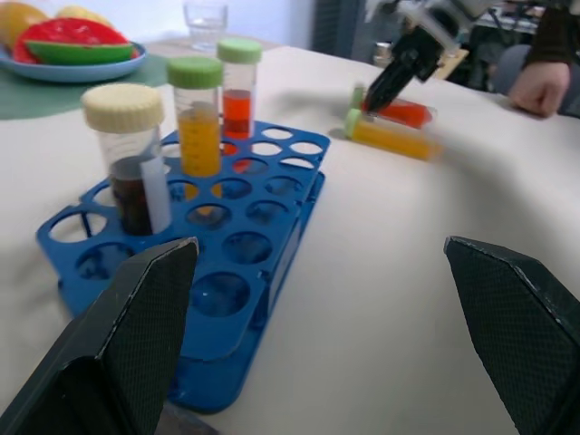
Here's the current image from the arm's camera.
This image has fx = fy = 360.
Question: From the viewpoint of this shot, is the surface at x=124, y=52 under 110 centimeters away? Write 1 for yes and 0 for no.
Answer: 1

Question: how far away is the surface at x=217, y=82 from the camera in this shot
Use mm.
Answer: Roughly 220 millimeters from the viewpoint.

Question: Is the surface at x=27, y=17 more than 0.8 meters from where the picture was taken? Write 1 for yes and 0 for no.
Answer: 0

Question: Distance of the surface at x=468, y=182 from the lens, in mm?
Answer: Looks like 359 millimeters.

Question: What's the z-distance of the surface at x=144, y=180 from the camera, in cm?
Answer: I'd say 17.8 centimeters.

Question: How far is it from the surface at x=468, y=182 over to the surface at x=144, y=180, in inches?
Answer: roughly 12.3 inches

